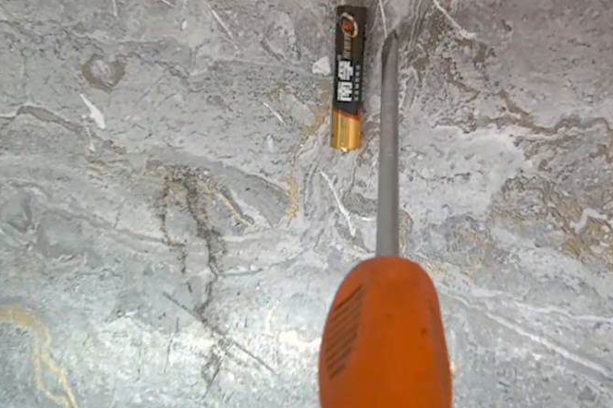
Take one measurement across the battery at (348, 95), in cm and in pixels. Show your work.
Actual span ≈ 4.4 cm
Edges: (346, 151), (352, 5)
Apparent span = √((352 − 346)² + (151 − 5)²) = 146 px
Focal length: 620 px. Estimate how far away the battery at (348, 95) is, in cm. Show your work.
Depth = focal length × actual span ÷ apparent span = 620 × 4.4 ÷ 146 = 18.7 cm
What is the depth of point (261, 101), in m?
0.21
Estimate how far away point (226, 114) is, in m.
0.21
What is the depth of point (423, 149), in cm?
20.6
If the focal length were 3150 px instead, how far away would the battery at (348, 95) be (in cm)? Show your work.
Depth = focal length × actual span ÷ apparent span = 3150 × 4.4 ÷ 146 = 94.9 cm
